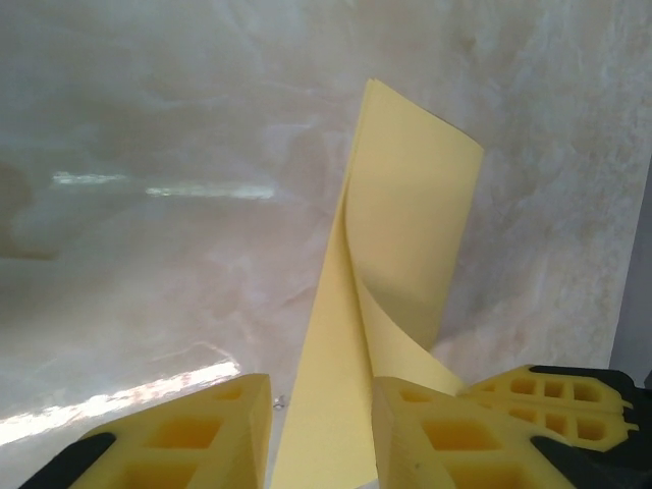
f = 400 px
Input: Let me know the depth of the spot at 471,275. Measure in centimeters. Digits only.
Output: 24.3
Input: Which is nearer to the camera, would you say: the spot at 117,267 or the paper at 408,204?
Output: spot at 117,267
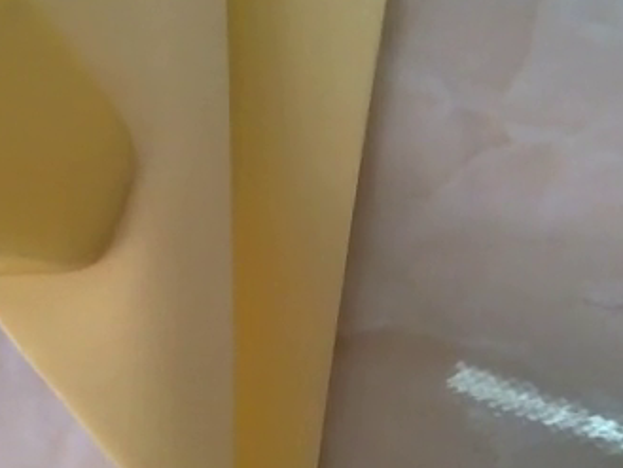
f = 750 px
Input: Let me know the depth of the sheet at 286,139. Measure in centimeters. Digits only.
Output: 11.0
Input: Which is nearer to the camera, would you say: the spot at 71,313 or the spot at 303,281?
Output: spot at 71,313
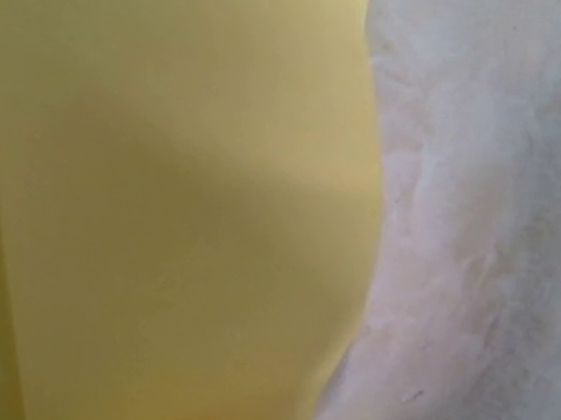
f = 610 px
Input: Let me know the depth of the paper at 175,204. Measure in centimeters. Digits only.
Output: 7.5
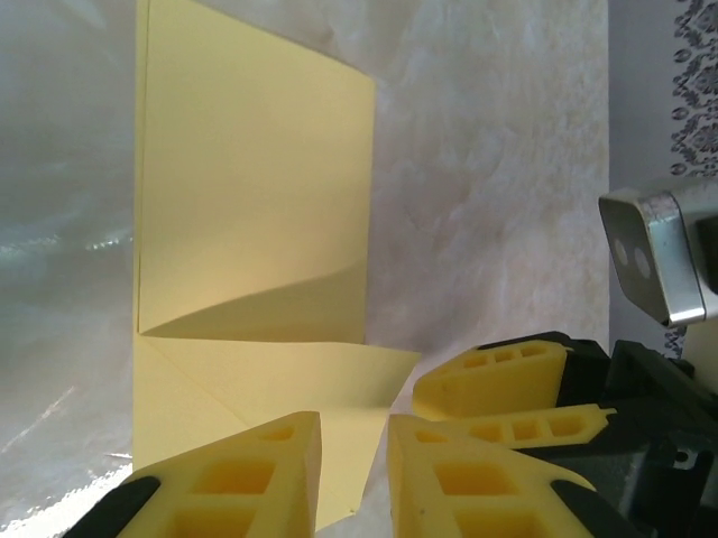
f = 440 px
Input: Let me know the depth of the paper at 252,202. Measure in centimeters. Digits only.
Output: 15.2
